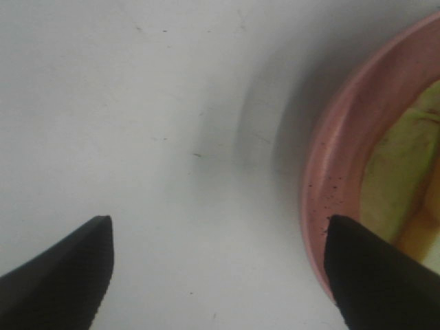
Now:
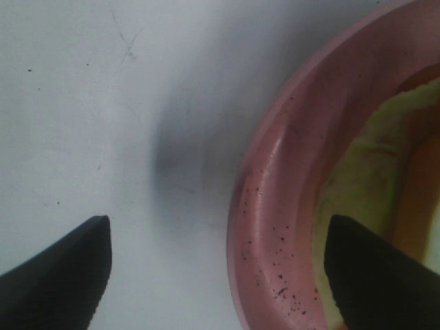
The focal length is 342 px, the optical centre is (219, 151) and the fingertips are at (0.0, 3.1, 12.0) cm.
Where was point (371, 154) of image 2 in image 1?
[419, 121]
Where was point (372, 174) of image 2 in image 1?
[418, 137]
